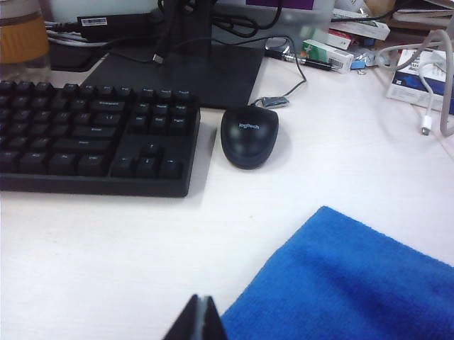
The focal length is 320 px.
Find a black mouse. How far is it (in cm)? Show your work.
Position in the image: (248, 135)
Edges: (221, 127), (274, 145)
Span in the image = sqrt((274 - 221)^2 + (145 - 127)^2) = 56 px
Real span ≈ 5.8 cm
Distance from the camera = focal length * real span / span in the image = 320 * 5.8 / 56 = 33.1 cm
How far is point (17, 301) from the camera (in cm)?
20.9
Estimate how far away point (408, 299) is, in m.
0.188
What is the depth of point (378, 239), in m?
0.234
